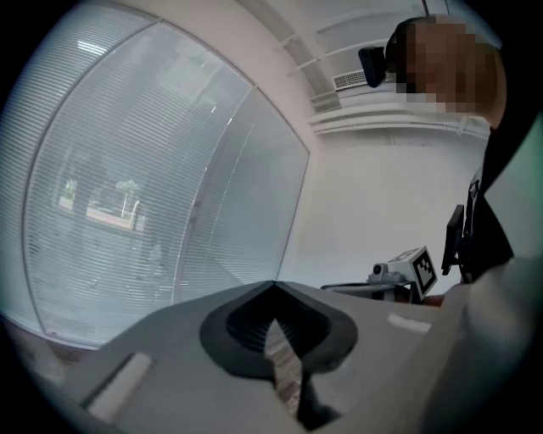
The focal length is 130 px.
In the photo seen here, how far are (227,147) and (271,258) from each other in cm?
110.8

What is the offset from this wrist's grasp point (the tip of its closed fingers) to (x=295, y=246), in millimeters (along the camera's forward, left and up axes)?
(1519, -286, -339)

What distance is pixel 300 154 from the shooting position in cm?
153.8

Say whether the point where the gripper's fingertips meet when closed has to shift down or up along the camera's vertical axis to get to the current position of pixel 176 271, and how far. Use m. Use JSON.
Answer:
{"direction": "down", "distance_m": 0.292}

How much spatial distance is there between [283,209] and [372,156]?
150.8 cm

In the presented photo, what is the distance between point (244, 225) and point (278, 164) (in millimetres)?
703

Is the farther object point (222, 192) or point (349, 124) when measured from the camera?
point (349, 124)

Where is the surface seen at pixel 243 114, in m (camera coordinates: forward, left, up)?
(0.872, 0.245, 0.830)

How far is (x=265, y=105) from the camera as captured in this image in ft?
3.341

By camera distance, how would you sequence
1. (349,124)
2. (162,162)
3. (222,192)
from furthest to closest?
(349,124), (222,192), (162,162)

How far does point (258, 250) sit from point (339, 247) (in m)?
0.934

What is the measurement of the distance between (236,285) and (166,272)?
0.570 meters

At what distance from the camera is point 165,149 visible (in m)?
0.543

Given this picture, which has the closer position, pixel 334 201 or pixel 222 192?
pixel 222 192

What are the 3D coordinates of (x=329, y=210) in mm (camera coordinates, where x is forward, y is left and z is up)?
(1574, -729, 72)

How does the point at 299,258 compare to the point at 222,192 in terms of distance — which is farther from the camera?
the point at 299,258

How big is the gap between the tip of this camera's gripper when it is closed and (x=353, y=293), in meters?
0.109

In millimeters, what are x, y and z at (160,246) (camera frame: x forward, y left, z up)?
(582, 639, -171)

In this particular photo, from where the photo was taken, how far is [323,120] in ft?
5.234

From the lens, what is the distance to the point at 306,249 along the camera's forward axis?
5.159 feet

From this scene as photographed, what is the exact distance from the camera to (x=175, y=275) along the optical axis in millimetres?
640

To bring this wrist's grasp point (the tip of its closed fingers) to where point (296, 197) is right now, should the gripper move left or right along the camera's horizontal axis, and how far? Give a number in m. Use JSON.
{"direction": "right", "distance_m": 0.280}

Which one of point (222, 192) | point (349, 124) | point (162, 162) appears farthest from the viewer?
point (349, 124)

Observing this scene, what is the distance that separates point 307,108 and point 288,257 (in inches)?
84.91

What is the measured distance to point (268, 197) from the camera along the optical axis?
120.2 centimetres

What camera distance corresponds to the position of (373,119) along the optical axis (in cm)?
115.9

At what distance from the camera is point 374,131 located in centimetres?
150.6
